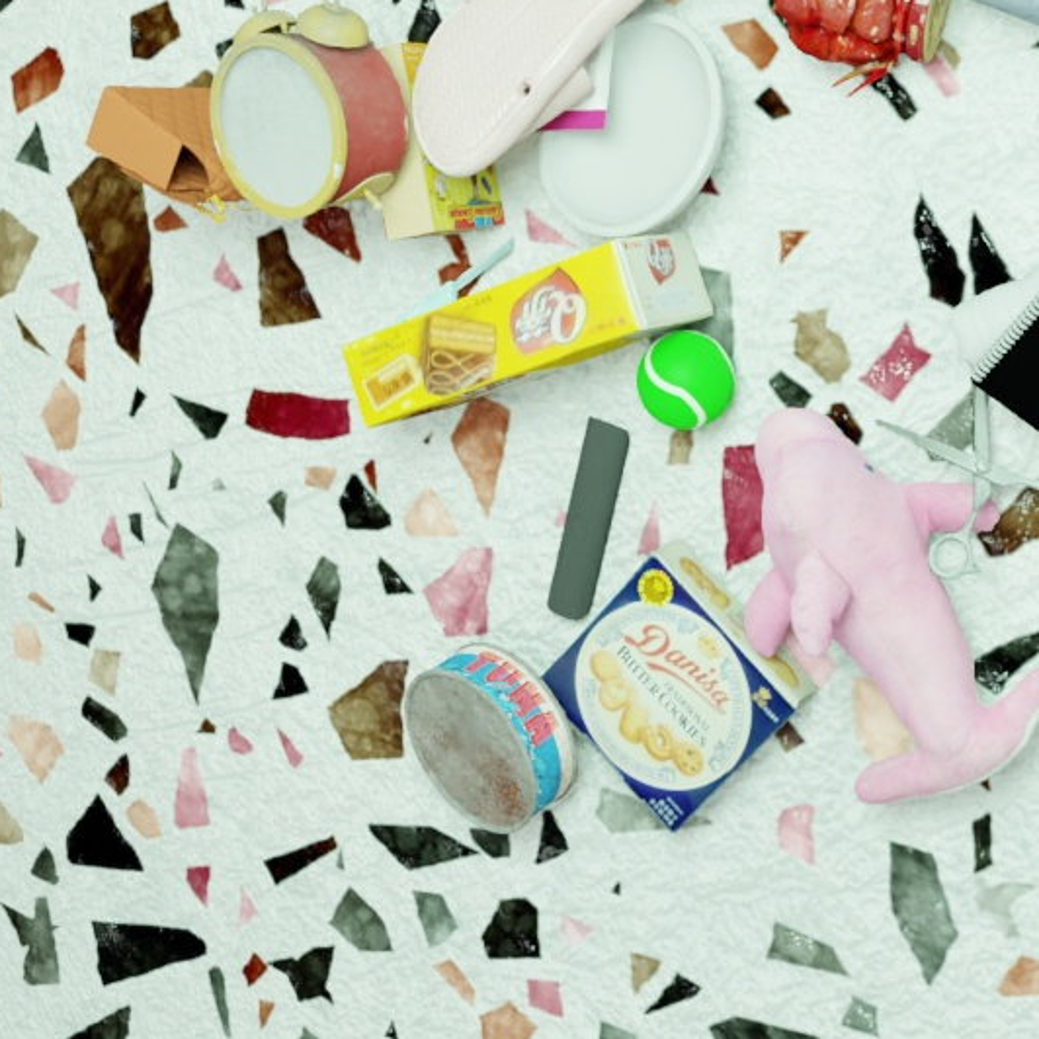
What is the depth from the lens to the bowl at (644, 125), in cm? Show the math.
Edges: (705, 42), (576, 228)
Physical size across the line of sight ≈ 14.8 cm
Size in pixels = sqrt((705 - 576)^2 + (228 - 42)^2) = 226 px
Focal length ≈ 1790 px
Distance from the camera = focal length * physical size / size in pixels = 1790 * 14.8 / 226 = 117.2 cm
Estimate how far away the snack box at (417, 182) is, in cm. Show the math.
Edges: (412, 41), (444, 234)
Physical size across the line of sight ≈ 13.4 cm
Size in pixels = sqrt((444 - 412)^2 + (234 - 41)^2) = 196 px
Distance from the camera = focal length * physical size / size in pixels = 1790 * 13.4 / 196 = 122.4 cm
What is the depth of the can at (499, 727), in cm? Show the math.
Edges: (440, 662), (544, 811)
Physical size across the line of sight ≈ 12.9 cm
Size in pixels = sqrt((544 - 440)^2 + (811 - 662)^2) = 182 px
Distance from the camera = focal length * physical size / size in pixels = 1790 * 12.9 / 182 = 126.9 cm
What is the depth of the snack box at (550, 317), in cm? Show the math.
Edges: (351, 385), (700, 265)
Physical size across the line of sight ≈ 24.8 cm
Size in pixels = sqrt((700 - 351)^2 + (385 - 265)^2) = 369 px
Distance from the camera = focal length * physical size / size in pixels = 1790 * 24.8 / 369 = 120.3 cm
